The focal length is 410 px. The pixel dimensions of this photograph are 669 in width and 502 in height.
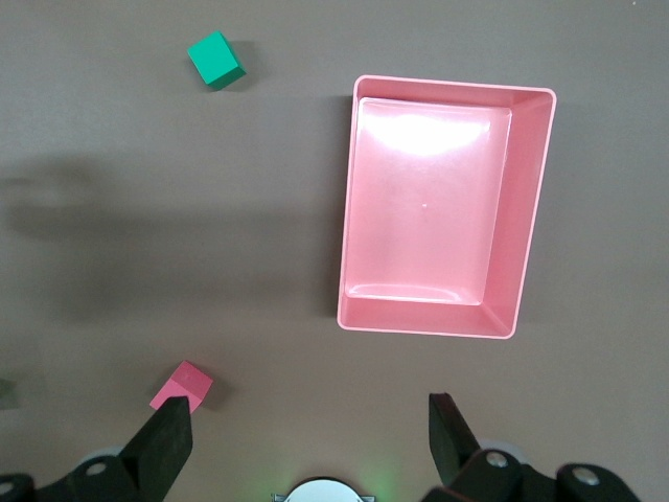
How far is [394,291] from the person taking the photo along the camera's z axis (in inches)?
25.09

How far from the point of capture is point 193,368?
667mm

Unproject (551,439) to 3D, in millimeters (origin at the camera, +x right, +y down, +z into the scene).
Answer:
(374, 327, 700)

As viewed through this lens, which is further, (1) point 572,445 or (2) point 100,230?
(1) point 572,445

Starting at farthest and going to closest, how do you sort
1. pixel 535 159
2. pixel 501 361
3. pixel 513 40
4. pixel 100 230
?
pixel 501 361, pixel 100 230, pixel 513 40, pixel 535 159

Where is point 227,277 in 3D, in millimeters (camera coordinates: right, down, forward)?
(-172, 39, 633)

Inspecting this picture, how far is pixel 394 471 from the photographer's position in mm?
719

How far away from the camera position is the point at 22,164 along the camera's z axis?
1.943ft

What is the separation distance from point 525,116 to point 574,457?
0.59m

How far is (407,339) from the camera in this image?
2.151 ft

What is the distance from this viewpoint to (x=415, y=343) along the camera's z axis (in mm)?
657

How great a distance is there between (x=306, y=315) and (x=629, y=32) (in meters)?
0.60

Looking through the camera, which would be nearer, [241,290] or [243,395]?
[241,290]

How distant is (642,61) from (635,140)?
0.346 ft

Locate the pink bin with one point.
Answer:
(355, 200)

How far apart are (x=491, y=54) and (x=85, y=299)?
71.4 cm

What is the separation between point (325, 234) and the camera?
0.61 metres

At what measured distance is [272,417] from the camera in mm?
694
